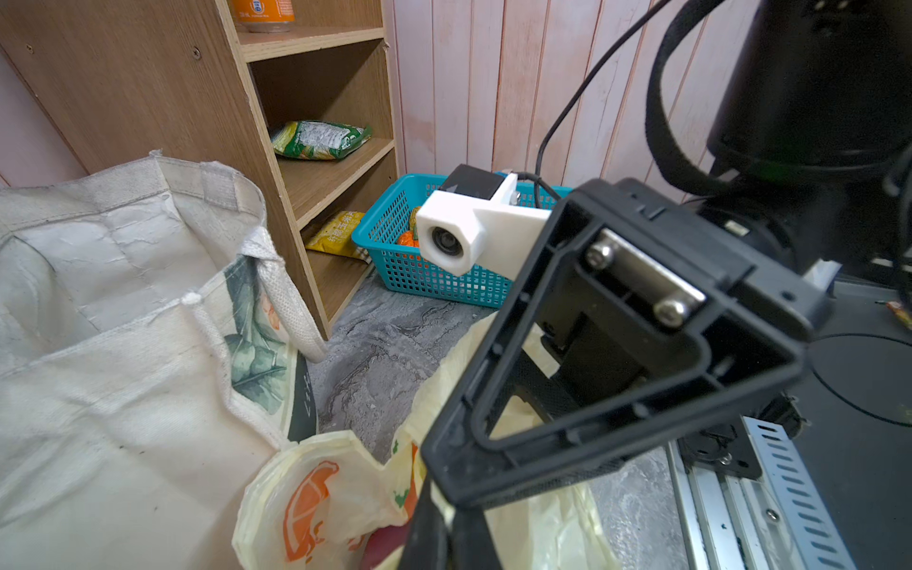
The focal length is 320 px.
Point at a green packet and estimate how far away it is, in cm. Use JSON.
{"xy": [305, 139], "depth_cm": 47.6}
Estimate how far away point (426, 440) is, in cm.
8.1
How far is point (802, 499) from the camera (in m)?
0.31
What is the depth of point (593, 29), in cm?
48.2
